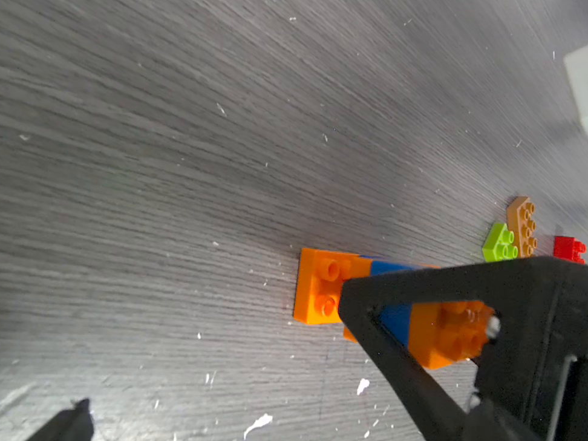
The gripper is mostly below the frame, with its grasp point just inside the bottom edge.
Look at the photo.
### How far into the scene is the lime green brick at pixel [498, 241], counting from the camera? No need to be exact.
13 in.

### From the jaws, how far left or right is the lime green brick at pixel [498, 241]? No need to be exact.
8 in right.

